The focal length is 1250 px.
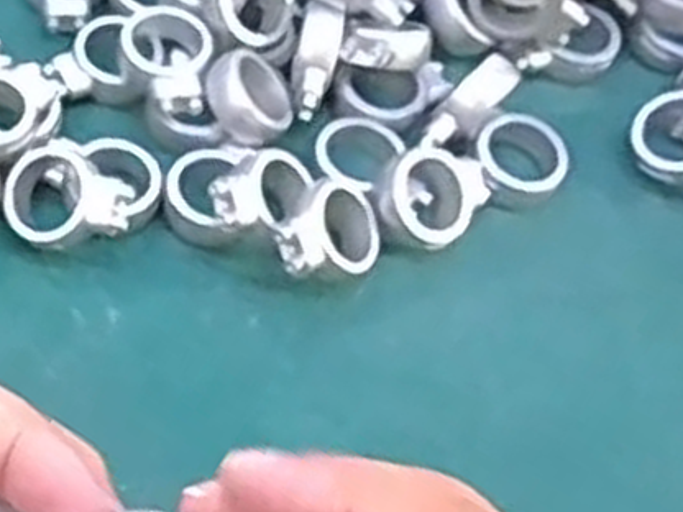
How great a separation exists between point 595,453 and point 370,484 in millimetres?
136

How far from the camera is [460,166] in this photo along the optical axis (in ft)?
1.146

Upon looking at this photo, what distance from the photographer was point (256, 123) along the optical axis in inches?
13.46

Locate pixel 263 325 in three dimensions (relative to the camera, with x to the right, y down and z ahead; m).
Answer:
(-0.020, 0.018, 0.323)

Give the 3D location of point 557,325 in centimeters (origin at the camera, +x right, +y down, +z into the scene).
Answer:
(5.4, 1.8, 34.5)

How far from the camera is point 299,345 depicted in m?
0.324

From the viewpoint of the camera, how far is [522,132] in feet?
1.191

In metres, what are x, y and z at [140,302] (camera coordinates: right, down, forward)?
(-0.051, 0.012, 0.317)

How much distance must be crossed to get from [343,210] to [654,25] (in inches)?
4.88

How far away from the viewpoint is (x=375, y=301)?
0.335 metres

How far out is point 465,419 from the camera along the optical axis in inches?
12.86

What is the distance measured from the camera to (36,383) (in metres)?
0.300

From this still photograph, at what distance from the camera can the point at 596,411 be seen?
0.334 metres

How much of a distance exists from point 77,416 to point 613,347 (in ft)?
0.459

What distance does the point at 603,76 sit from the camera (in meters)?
0.392

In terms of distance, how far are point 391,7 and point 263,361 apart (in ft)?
0.353

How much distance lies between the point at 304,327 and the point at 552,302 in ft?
0.220

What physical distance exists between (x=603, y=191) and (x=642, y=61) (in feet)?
0.166
